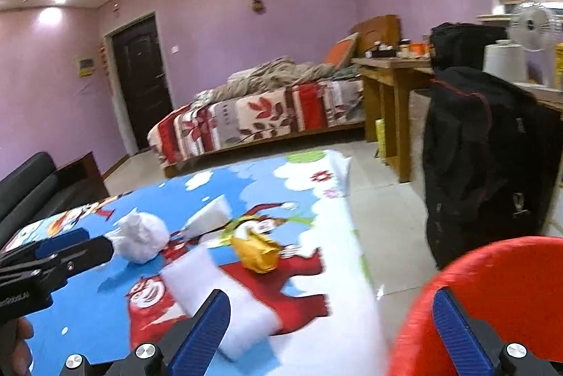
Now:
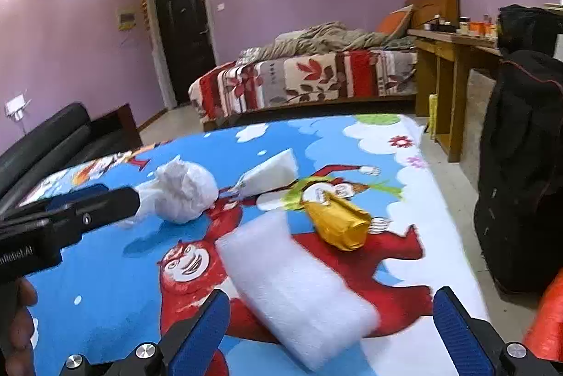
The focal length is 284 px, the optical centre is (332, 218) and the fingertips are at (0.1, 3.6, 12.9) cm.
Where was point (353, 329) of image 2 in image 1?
[261, 330]
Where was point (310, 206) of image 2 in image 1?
[234, 241]
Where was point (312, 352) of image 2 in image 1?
[231, 348]
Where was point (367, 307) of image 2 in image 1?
[271, 313]
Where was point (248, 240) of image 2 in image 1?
[181, 272]
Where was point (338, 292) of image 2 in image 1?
[251, 304]
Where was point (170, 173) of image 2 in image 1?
[130, 223]
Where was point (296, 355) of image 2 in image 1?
[221, 350]
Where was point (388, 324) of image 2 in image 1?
[288, 325]
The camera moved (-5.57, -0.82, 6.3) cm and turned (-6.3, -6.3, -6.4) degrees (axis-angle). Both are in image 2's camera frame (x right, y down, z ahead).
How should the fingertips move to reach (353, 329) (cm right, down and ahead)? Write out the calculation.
In image 1: (261, 330)
Lens distortion: too large to triangulate
Estimated depth ≈ 15.4 cm
Right of the camera ≈ 1.2 cm
Down from the camera ≈ 6.4 cm
From the fingertips = (right, down, depth) − fingertips = (1.2, 6.4, 15.4) − (0.1, 3.6, 12.9) = (1.1, 2.8, 2.5) cm
Between the fingers? no
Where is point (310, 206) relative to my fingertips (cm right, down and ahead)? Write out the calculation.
In image 1: (234, 241)
Lens distortion: too large to triangulate
Estimated depth ≈ 24.7 cm
Right of the camera = (x − centre x) × depth / focal length = (310 − 332) × 24.7 / 284 = -1.9 cm
Down from the camera = (y − centre y) × depth / focal length = (206 − 218) × 24.7 / 284 = -1.0 cm
From the fingertips = (right, down, depth) − fingertips = (-1.9, -1.0, 24.7) − (0.1, 3.6, 12.9) = (-2.0, -4.6, 11.8) cm
Between the fingers? no
